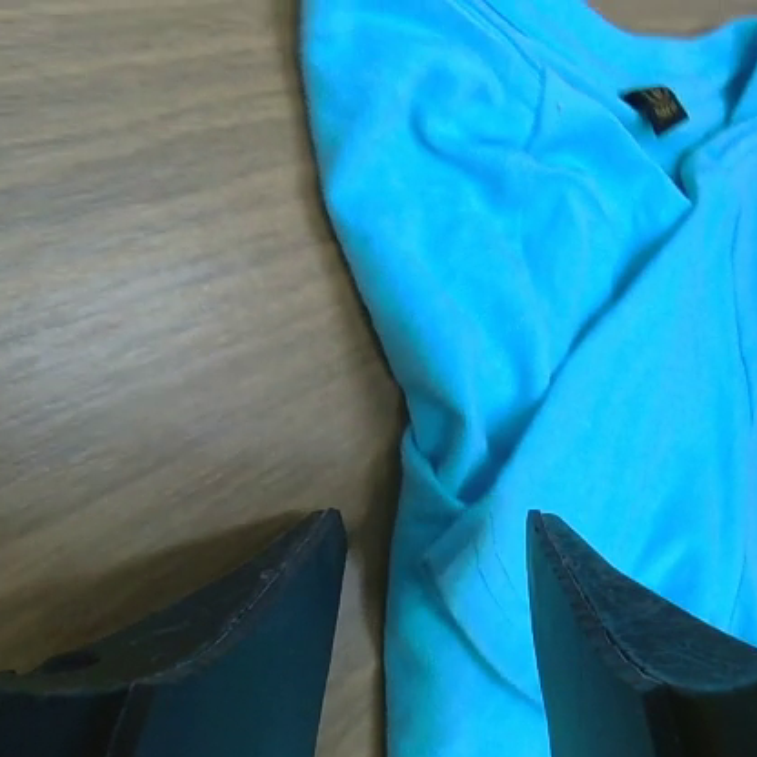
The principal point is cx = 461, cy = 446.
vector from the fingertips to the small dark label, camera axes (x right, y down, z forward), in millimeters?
(66, -121, 68)

